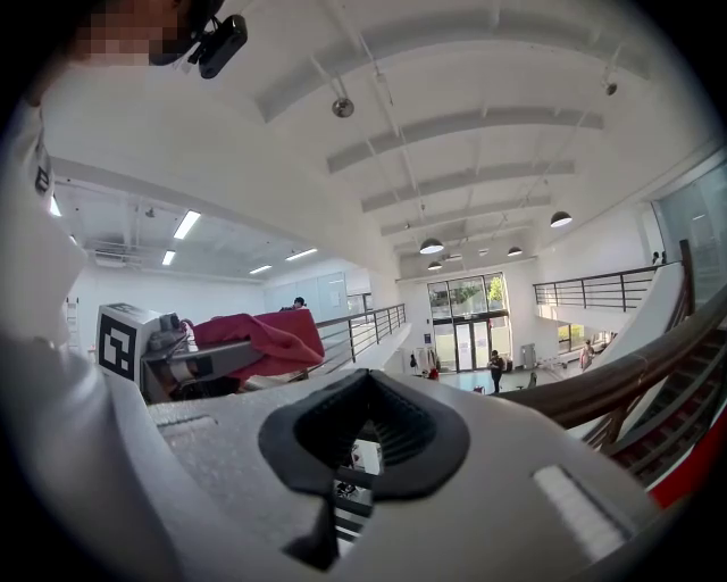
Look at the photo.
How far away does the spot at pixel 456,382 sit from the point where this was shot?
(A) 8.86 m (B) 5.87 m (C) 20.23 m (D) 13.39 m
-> (B)
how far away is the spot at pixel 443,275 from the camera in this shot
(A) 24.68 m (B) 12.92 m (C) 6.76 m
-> (C)
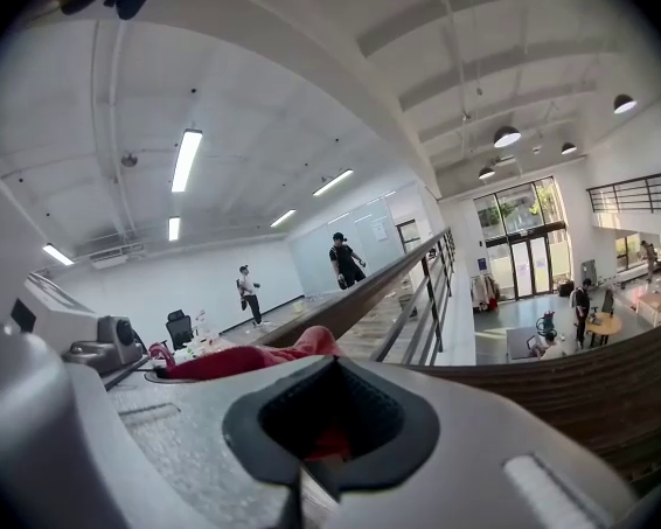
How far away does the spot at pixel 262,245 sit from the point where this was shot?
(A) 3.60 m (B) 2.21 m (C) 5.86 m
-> (C)
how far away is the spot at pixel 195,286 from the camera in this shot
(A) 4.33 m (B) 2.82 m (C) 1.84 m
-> (A)
